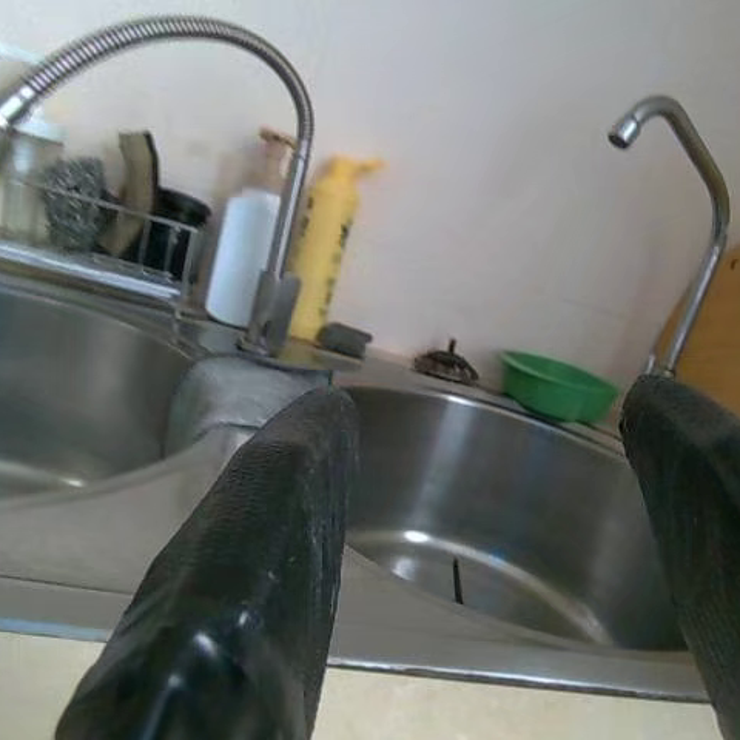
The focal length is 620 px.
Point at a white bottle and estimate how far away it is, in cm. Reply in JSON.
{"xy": [242, 253], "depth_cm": 58.7}
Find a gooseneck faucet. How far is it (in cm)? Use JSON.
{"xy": [652, 107], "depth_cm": 54.6}
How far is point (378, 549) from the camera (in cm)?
59.4
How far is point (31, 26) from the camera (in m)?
0.546
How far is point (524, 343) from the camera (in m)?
0.743
